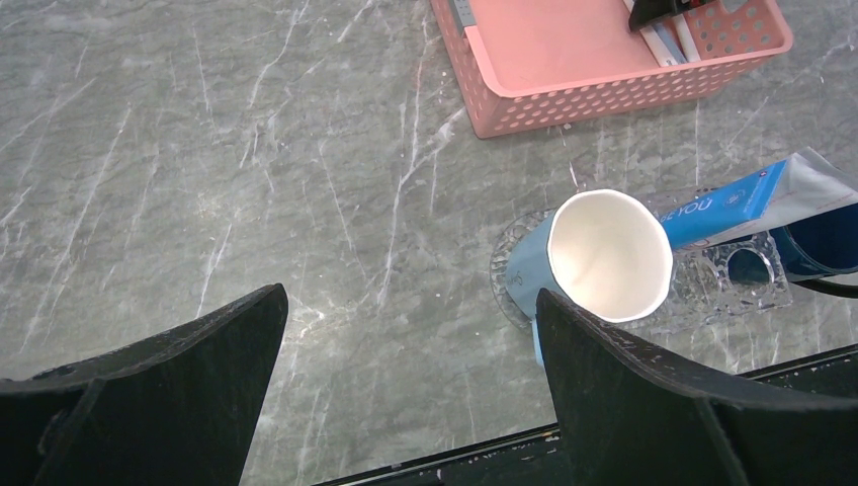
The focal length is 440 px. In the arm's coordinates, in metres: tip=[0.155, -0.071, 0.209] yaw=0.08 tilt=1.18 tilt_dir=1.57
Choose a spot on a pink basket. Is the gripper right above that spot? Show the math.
Pink basket: pixel (552, 65)
Where the gripper would land: (371, 339)
Offset right in the image ≈ 0.167 m
Offset up in the image ≈ 0.269 m
Image right, in the arm's axes = (cos(yaw), sin(yaw)) = (cos(0.08), sin(0.08)) = (0.997, 0.080)
Image up, in the arm's axes = (-sin(yaw), cos(yaw)) = (-0.080, 0.997)
Move = offset right * image right + offset up * image up = 0.167 * (0.997, 0.080) + 0.269 * (-0.080, 0.997) = (0.145, 0.282) m
Goal = tip + move = (0.155, -0.071) + (0.145, 0.282) = (0.300, 0.211) m
Length of the move = sqrt(0.145^2 + 0.282^2) = 0.317 m
Lined up (within 0.02 m)? 0.317 >= 0.02, so no
